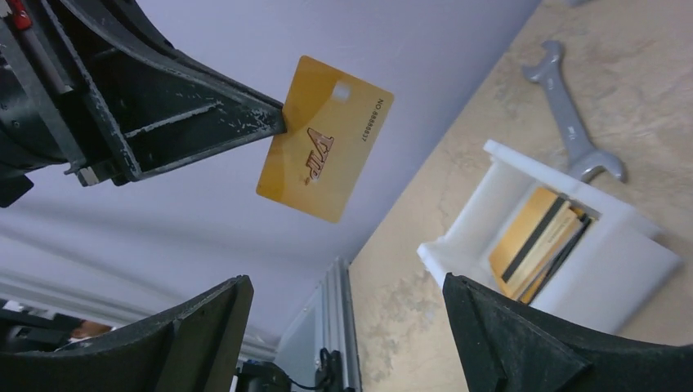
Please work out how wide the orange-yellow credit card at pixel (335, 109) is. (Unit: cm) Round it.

5 cm

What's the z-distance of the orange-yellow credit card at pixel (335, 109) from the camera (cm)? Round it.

19 cm

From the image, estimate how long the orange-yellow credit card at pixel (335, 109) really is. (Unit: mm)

80 mm

